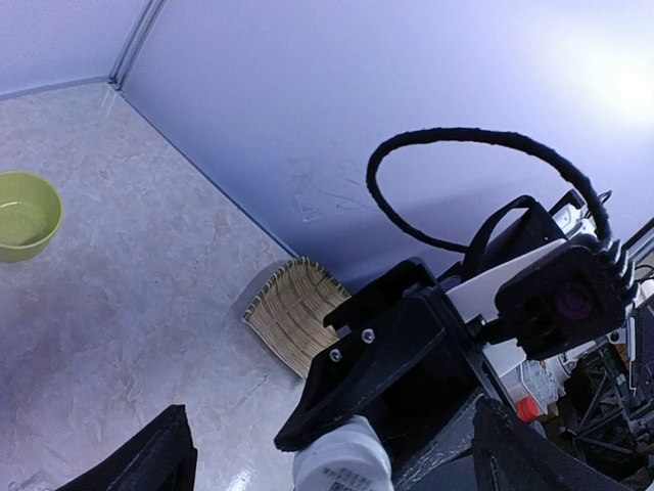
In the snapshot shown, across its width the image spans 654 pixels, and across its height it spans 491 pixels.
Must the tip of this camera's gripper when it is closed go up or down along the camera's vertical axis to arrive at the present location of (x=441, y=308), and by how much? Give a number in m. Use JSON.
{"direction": "up", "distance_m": 0.023}

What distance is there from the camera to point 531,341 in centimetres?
11.9

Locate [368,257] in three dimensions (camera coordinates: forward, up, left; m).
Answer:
(0.697, -0.022, -0.078)

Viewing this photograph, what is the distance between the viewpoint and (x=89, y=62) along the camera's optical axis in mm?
551

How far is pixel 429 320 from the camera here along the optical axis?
0.140m

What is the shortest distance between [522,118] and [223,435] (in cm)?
62.4

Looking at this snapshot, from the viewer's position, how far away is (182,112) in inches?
26.56

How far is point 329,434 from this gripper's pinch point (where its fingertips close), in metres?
0.005

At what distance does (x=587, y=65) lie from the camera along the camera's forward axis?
43.6 centimetres

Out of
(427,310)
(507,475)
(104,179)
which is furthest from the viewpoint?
(104,179)

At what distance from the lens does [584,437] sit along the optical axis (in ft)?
8.222

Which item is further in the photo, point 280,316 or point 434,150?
point 434,150

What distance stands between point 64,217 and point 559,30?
2.546 feet

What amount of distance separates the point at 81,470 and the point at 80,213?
0.314 m

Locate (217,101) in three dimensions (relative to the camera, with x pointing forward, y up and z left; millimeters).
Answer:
(645, 281, 217)

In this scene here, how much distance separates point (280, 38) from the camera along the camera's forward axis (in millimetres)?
564

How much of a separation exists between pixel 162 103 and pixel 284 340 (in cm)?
56.1

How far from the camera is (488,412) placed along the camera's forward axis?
0.276 ft

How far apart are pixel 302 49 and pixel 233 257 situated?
373 mm

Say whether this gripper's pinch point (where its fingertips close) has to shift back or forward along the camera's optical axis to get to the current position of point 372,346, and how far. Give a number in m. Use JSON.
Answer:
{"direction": "forward", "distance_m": 0.038}

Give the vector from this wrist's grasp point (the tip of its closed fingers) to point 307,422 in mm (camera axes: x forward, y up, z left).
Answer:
(8, -3, 8)

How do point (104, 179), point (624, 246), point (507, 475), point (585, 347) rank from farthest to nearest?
point (585, 347) > point (624, 246) > point (104, 179) > point (507, 475)

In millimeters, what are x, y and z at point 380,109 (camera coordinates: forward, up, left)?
(575, 228, -88)

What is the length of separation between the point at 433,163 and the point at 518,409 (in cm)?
54.1

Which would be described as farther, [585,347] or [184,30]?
[585,347]

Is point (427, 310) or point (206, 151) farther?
point (206, 151)

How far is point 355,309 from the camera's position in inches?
6.81
